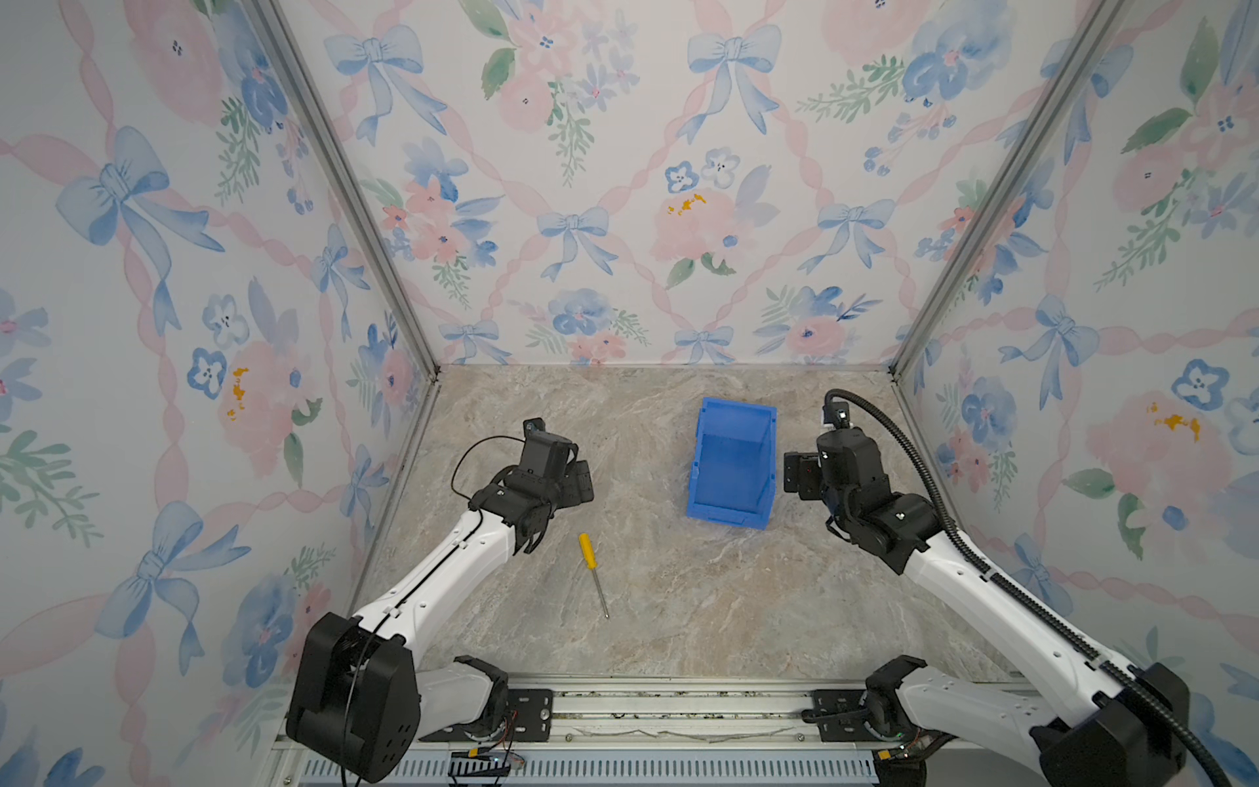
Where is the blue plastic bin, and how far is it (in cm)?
(736, 452), 106.4 cm
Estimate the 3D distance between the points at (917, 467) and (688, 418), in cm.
64.6
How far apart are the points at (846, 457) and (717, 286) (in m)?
0.608
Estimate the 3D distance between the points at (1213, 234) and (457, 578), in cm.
94.5
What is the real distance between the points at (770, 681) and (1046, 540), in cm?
51.8
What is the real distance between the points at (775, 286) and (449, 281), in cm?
71.8
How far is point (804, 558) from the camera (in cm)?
91.9
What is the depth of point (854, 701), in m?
0.768
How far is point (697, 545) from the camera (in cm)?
93.7
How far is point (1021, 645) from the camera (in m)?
0.448
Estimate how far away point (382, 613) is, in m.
0.442
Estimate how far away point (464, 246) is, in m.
1.003
